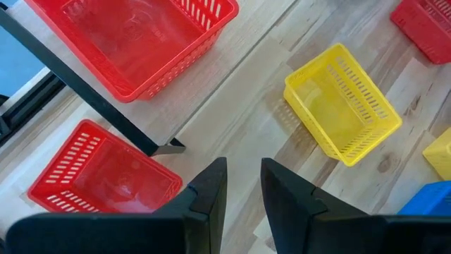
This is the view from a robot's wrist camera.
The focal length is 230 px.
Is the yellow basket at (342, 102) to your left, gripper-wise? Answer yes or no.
no

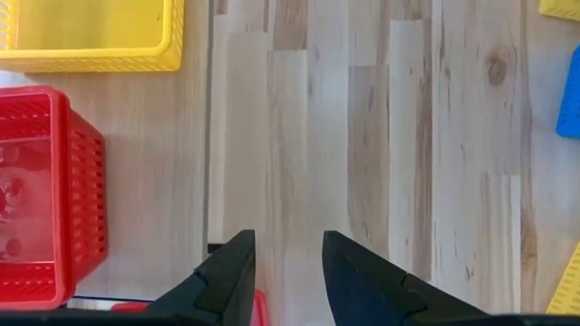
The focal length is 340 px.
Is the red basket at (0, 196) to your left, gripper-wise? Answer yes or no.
yes

